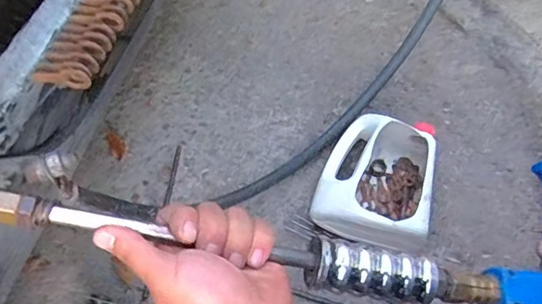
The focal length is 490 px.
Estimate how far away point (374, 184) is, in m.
0.772
